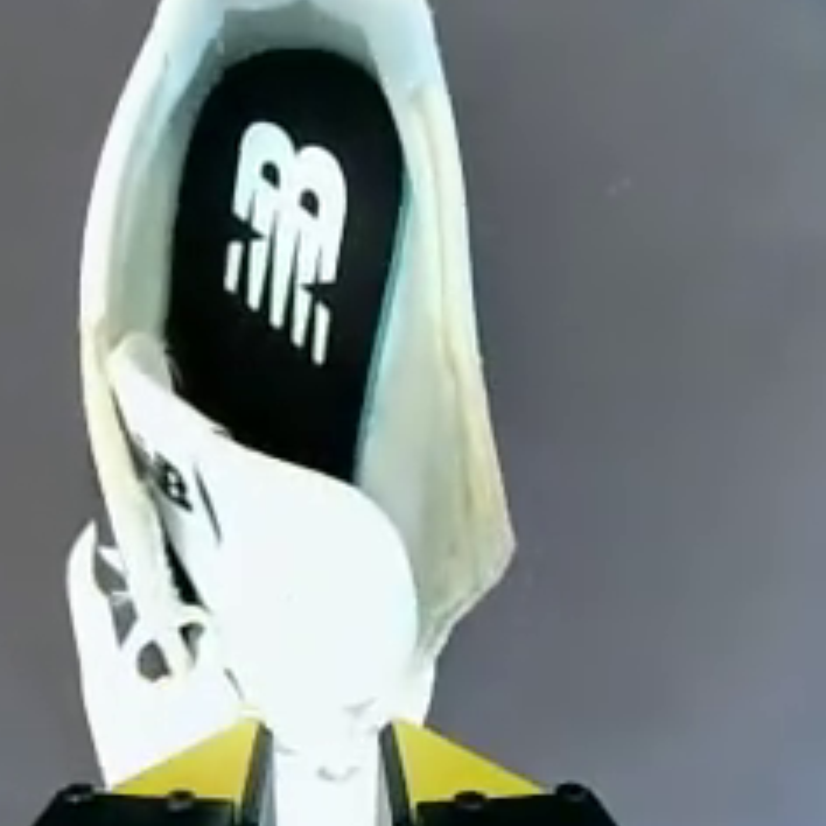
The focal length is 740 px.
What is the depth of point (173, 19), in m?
0.116
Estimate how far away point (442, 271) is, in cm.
13.9
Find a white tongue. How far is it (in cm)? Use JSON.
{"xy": [316, 554], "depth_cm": 11.6}
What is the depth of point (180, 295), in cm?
18.9
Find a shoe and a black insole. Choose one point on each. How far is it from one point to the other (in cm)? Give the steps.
Shoe: pixel (355, 362), depth ≈ 18.8 cm
Black insole: pixel (292, 183), depth ≈ 17.7 cm
Gap across the image ≈ 4.7 cm
Depth gap = 18.8 - 17.7 = 1.1 cm
Straight-line distance = √(gap across the image² + depth gap²) = √(4.7² + 1.1²) = 4.8 cm
